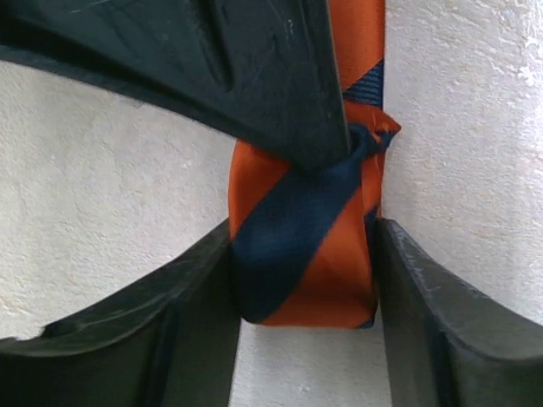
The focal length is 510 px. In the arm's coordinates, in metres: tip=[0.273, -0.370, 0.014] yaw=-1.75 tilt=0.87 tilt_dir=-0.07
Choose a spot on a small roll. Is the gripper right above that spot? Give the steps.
Small roll: pixel (303, 249)
Spot straight below the gripper: (312, 228)
Error right in the image ≈ 0.001 m
Error up in the image ≈ -0.002 m
Image right, in the arm's axes = (cos(yaw), sin(yaw)) = (cos(-1.75), sin(-1.75)) = (-0.178, -0.984)
Image up, in the arm's axes = (-sin(yaw), cos(yaw)) = (0.984, -0.178)
Move = error right · image right + error up · image up = 0.001 · (-0.178, -0.984) + (-0.002) · (0.984, -0.178) = (-0.002, -0.001) m
New position = tip + move = (0.273, -0.370) + (-0.002, -0.001) = (0.271, -0.371) m
Distance to move = √((-0.002)² + (-0.001)²) = 0.002 m
Lined up (within 0.02 m)? 0.002 < 0.02, so yes
